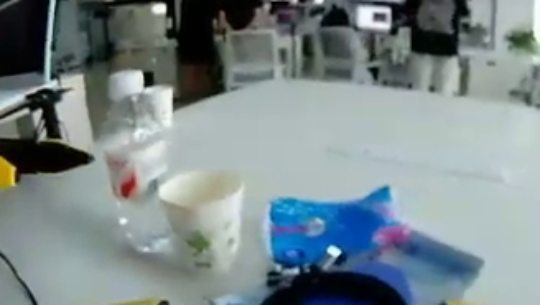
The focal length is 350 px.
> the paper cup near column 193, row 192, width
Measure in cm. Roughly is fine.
6 centimetres
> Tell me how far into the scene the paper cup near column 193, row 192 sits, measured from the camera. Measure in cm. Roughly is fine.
32 centimetres
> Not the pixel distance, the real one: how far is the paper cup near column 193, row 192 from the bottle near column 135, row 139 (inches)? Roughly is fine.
3 inches
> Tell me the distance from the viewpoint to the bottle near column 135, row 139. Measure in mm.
285 millimetres
